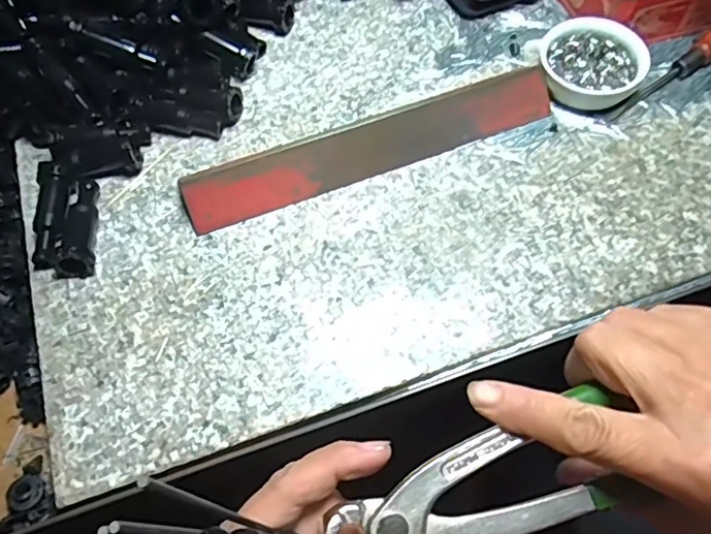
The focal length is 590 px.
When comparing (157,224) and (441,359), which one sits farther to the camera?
(157,224)

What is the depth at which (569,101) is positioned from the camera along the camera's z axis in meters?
0.430

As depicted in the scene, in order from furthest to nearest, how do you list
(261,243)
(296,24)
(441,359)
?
(296,24) > (261,243) > (441,359)

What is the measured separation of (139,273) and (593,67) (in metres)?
0.352

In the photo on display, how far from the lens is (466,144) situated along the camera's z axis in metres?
0.418

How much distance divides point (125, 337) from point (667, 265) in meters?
0.330

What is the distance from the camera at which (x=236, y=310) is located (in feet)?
1.166

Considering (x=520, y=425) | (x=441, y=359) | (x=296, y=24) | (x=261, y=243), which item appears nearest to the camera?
(x=520, y=425)

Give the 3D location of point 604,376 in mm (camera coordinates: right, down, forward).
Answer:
(95, 42, 231)

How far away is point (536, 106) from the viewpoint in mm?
425

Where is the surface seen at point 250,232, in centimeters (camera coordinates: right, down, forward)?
(-6.8, -2.2, 38.3)

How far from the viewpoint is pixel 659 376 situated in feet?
0.713

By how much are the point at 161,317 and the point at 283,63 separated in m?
0.225

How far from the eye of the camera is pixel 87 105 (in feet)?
1.339

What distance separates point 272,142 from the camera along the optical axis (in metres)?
0.423

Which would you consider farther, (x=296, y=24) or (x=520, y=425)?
(x=296, y=24)

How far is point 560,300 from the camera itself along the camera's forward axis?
0.358 metres

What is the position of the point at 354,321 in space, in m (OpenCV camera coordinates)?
(-0.001, 0.032, 0.352)

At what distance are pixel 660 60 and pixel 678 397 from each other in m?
0.338

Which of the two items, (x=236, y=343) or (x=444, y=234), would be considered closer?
(x=236, y=343)

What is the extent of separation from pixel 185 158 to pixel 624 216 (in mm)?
297

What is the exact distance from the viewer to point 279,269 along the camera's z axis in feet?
1.212

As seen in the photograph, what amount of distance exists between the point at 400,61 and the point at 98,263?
10.59 inches
